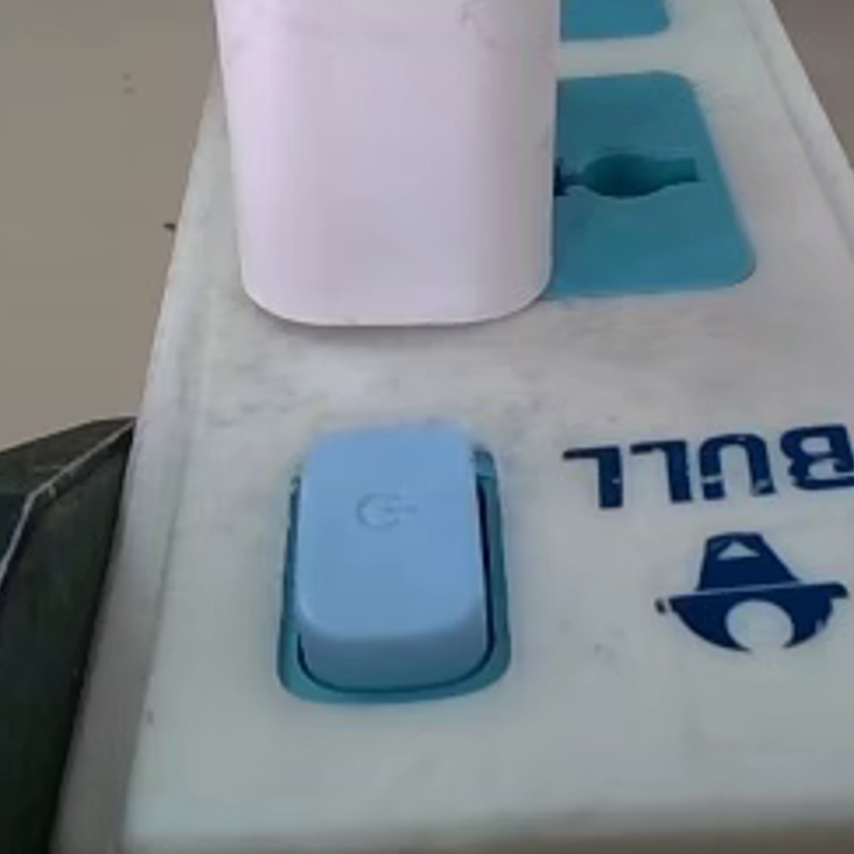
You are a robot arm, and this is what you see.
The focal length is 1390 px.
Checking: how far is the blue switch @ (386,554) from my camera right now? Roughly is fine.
It's about 77 mm away.
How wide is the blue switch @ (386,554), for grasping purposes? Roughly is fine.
I'd put it at 11 mm.
